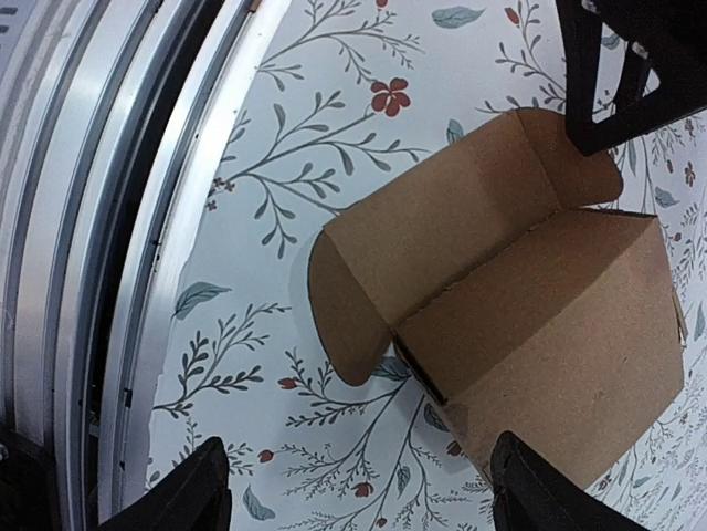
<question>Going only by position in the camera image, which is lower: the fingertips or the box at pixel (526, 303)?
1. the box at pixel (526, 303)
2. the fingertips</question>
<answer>2.</answer>
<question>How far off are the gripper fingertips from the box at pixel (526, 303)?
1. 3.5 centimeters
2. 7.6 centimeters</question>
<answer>2.</answer>
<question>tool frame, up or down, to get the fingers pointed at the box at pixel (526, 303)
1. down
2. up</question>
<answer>2.</answer>
